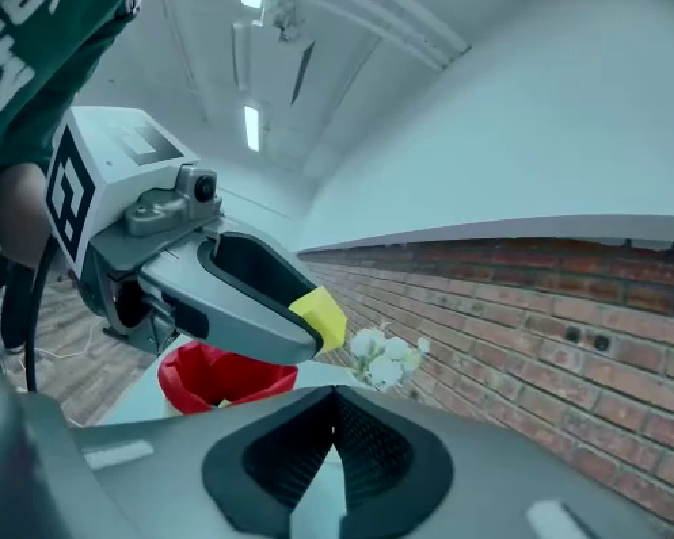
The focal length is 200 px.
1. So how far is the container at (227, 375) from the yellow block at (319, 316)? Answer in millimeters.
268 millimeters
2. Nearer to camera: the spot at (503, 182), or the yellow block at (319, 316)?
the yellow block at (319, 316)
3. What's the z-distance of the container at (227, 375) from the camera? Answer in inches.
10.9 inches
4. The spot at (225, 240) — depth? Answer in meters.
0.135 meters
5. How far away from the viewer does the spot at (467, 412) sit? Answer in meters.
0.445 meters
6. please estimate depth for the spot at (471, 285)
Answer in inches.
24.5 inches
